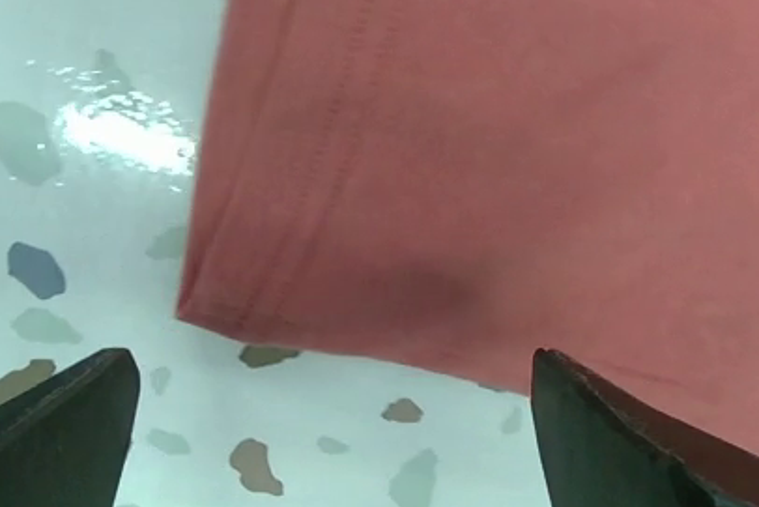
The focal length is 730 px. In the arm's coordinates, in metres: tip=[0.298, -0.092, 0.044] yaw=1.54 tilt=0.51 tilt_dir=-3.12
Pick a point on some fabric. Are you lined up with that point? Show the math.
Fabric: at (586, 70)
Where the gripper would land: (339, 303)
Error right in the image ≈ 0.054 m
Error up in the image ≈ 0.057 m
Image right, in the arm's axes = (cos(yaw), sin(yaw)) = (cos(1.54), sin(1.54)) = (0.031, 1.000)
Image up, in the arm's axes = (-sin(yaw), cos(yaw)) = (-1.000, 0.031)
Move = error right × image right + error up × image up = 0.054 × (0.031, 1.000) + 0.057 × (-1.000, 0.031) = (-0.055, 0.056) m
Goal = tip + move = (0.298, -0.092) + (-0.055, 0.056) = (0.243, -0.036) m
Length of the move = √((-0.055)² + 0.056²) = 0.078 m
Lined up (within 0.02 m)? 0.078 ≥ 0.02, so no
